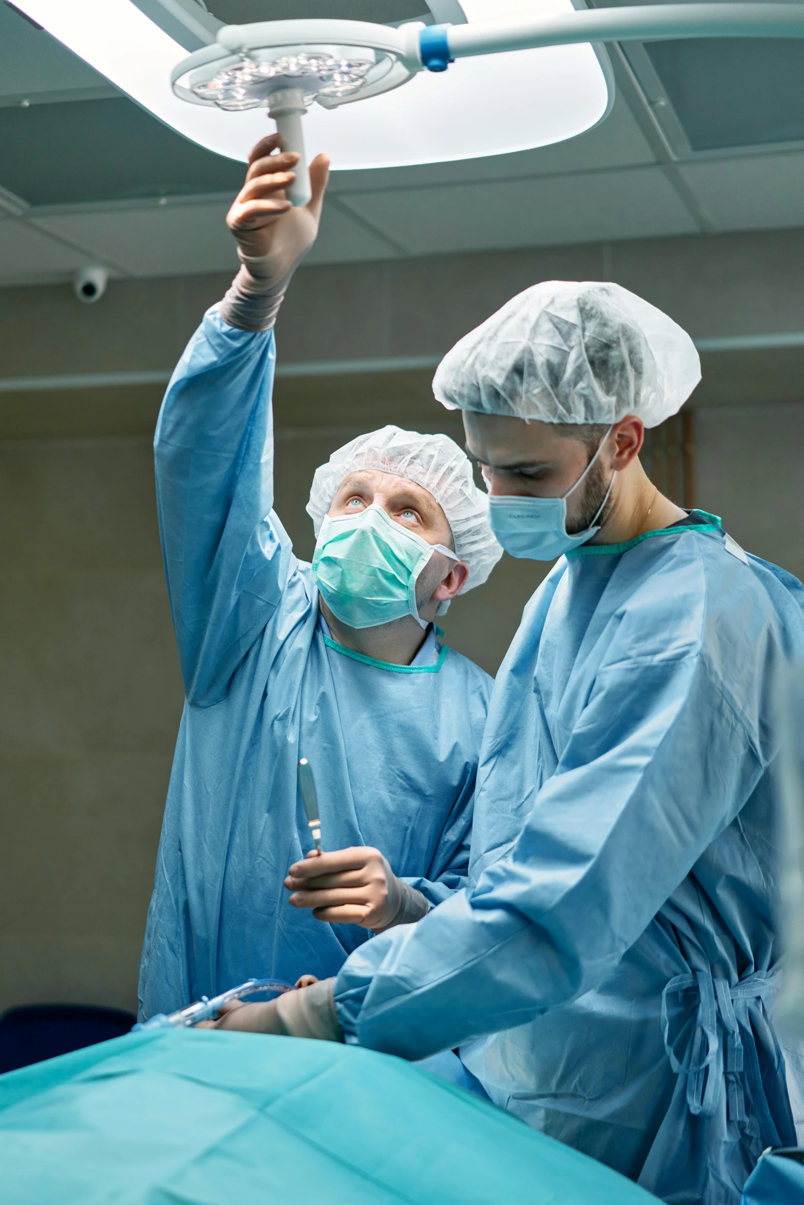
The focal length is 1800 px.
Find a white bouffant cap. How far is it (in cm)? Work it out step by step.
Location: (573, 358)
Edge pixels: (440, 363), (695, 353)
Span in the image = sqrt((695 - 440)**2 + (363 - 353)**2) = 255 px
Actual span ~ 28.5 cm
Distance from the camera = focal length * actual span / span in the image = 1800 * 28.5 / 255 = 201.2 cm
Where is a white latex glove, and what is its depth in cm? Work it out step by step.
Location: (274, 212)
Edge pixels: (267, 277), (277, 134)
Span in the image = sqrt((277 - 267)**2 + (277 - 134)**2) = 143 px
Actual span ~ 16.4 cm
Distance from the camera = focal length * actual span / span in the image = 1800 * 16.4 / 143 = 206.4 cm
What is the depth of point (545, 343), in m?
2.00
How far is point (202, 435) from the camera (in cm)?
233.5
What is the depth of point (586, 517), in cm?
203.7
